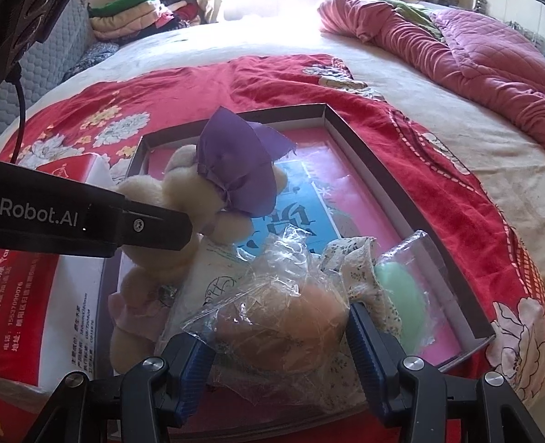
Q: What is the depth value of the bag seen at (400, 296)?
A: 11.7 cm
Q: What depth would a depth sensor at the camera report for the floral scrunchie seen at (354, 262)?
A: 12.3 cm
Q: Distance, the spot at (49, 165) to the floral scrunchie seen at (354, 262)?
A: 23.9 cm
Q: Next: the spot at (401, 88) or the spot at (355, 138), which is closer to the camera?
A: the spot at (355, 138)
